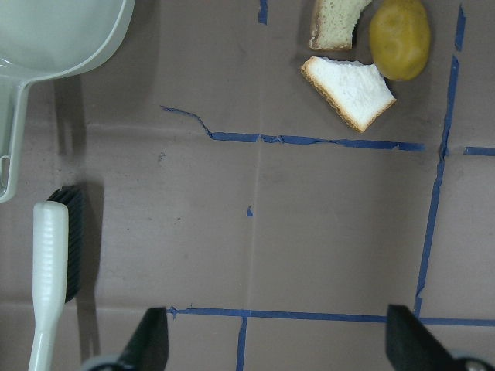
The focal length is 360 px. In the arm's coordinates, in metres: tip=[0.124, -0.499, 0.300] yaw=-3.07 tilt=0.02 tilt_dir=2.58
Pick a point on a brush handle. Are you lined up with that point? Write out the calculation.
Brush handle: pixel (50, 216)
Where the gripper would land: (255, 201)
Offset right in the picture ≈ -0.233 m
Offset up in the picture ≈ -0.002 m
Picture right, in the arm's axes = (cos(yaw), sin(yaw)) = (cos(-3.07), sin(-3.07)) = (-0.997, -0.072)
Picture up, in the arm's axes = (-sin(yaw), cos(yaw)) = (0.072, -0.997)
Move = offset right × picture right + offset up × picture up = -0.233 × (-0.997, -0.072) + (-0.002) × (0.072, -0.997) = (0.232, 0.019) m
Goal = tip + move = (0.124, -0.499) + (0.232, 0.019) = (0.356, -0.480) m
Distance to move = √(0.232² + 0.019²) = 0.233 m
Lined up (within 0.02 m)? 0.233 ≥ 0.02, so no
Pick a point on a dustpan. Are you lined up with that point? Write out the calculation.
Dustpan: pixel (52, 39)
Where the gripper would land: (255, 201)
Offset right in the picture ≈ -0.238 m
Offset up in the picture ≈ 0.203 m
Picture right, in the arm's axes = (cos(yaw), sin(yaw)) = (cos(-3.07), sin(-3.07)) = (-0.997, -0.072)
Picture up, in the arm's axes = (-sin(yaw), cos(yaw)) = (0.072, -0.997)
Move = offset right × picture right + offset up × picture up = -0.238 × (-0.997, -0.072) + 0.203 × (0.072, -0.997) = (0.252, -0.185) m
Goal = tip + move = (0.124, -0.499) + (0.252, -0.185) = (0.376, -0.684) m
Distance to move = √(0.252² + (-0.185)²) = 0.313 m
Lined up (within 0.02 m)? 0.313 ≥ 0.02, so no
